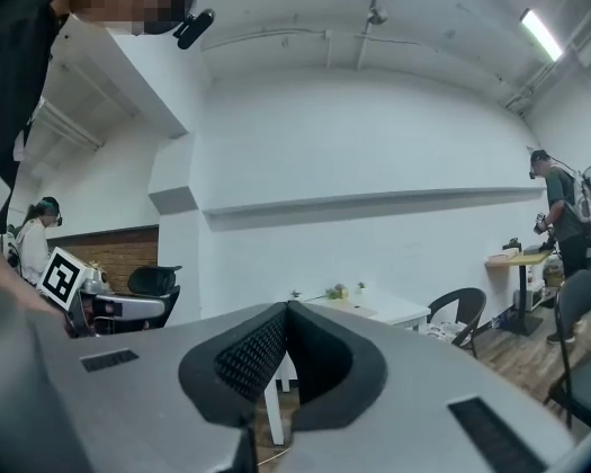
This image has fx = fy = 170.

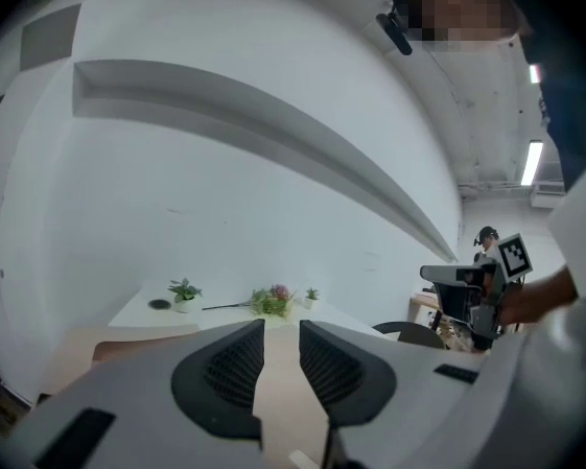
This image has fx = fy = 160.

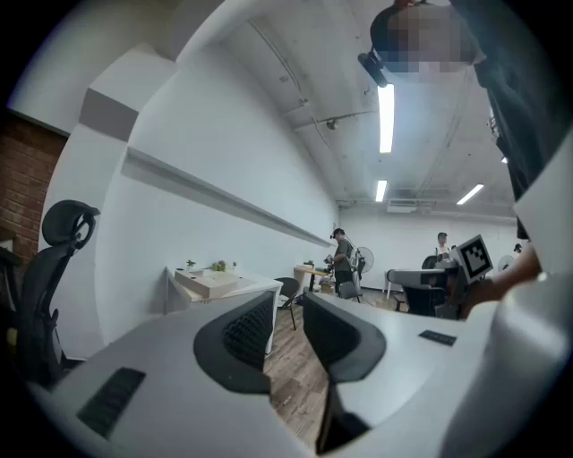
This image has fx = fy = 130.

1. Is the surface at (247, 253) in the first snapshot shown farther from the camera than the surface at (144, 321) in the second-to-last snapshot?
Yes.
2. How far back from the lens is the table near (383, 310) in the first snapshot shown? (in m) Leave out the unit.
0.81
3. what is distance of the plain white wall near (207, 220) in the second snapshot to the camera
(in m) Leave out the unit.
0.50
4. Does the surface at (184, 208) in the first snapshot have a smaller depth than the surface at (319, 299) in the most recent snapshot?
No.
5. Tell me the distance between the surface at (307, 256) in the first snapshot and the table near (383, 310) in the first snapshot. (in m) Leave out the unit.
0.67
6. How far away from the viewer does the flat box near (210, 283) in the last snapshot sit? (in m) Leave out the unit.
0.66
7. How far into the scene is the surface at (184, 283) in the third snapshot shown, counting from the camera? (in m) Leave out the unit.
0.63
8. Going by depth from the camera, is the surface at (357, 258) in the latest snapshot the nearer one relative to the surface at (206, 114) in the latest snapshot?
No.
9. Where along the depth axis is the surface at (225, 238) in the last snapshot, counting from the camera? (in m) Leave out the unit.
1.34
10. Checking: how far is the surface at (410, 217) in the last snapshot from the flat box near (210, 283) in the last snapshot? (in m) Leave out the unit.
6.08
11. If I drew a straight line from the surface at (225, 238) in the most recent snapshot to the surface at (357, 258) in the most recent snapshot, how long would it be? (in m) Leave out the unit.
2.33
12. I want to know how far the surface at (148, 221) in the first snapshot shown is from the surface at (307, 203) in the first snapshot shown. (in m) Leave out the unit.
1.46
